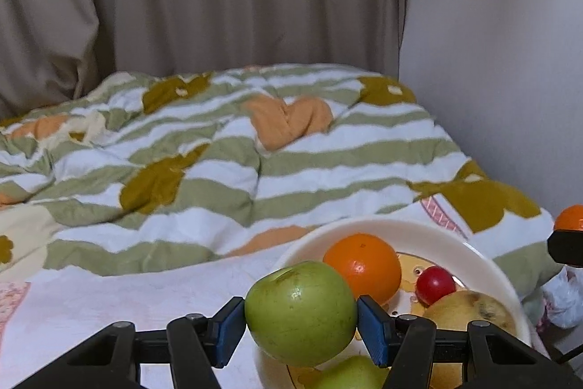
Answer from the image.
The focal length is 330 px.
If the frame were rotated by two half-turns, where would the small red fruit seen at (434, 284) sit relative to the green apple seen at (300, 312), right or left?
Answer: right
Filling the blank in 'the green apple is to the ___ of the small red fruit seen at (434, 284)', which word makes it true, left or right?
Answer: left
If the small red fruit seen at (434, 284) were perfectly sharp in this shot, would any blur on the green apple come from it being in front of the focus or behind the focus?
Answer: in front of the focus
